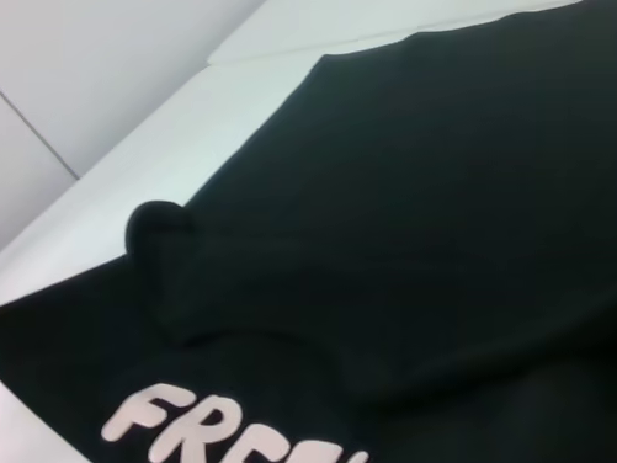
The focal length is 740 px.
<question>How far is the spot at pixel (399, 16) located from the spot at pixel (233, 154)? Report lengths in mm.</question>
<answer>Approx. 214 mm</answer>
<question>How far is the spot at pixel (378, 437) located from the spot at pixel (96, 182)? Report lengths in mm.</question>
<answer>Approx. 616 mm</answer>
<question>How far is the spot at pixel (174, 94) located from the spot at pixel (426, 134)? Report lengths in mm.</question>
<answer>Approx. 526 mm</answer>
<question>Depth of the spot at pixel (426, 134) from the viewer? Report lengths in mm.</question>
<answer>Approx. 520 mm</answer>
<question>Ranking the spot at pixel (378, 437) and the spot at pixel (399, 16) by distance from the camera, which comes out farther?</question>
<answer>The spot at pixel (399, 16)</answer>
